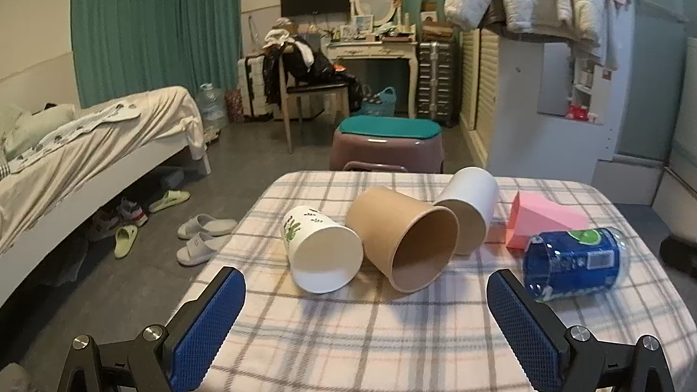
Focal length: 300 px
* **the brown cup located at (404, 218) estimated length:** 0.115 m
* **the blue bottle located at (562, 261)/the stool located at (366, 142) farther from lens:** The stool
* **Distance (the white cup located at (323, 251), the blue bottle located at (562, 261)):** 0.218 m
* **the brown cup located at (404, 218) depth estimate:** 0.249 m
